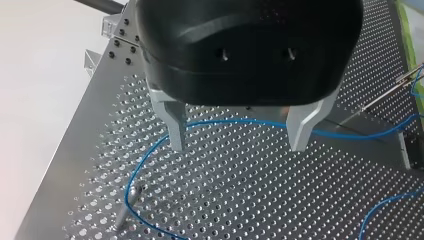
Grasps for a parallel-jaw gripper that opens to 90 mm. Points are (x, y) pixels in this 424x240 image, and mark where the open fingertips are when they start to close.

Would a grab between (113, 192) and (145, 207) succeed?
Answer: Yes

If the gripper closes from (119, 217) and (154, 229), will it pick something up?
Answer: No

